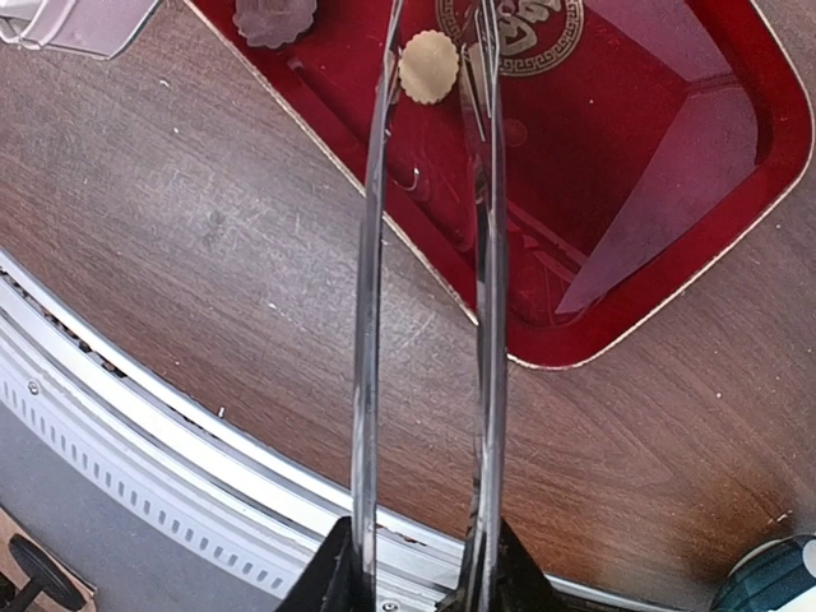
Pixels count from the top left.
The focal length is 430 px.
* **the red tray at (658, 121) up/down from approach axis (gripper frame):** Up 10 centimeters
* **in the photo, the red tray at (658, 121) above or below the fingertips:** Above
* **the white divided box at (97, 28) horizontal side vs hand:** Left
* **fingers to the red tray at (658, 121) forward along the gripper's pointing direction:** 9 centimeters
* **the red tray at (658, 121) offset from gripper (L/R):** Right 9 centimeters
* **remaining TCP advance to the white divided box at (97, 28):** 9 centimeters
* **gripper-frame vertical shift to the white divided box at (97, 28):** Up 14 centimeters
